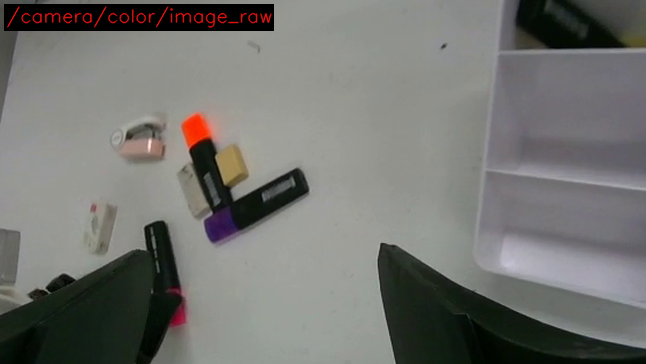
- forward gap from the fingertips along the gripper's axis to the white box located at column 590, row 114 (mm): 108
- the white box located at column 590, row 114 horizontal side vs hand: right
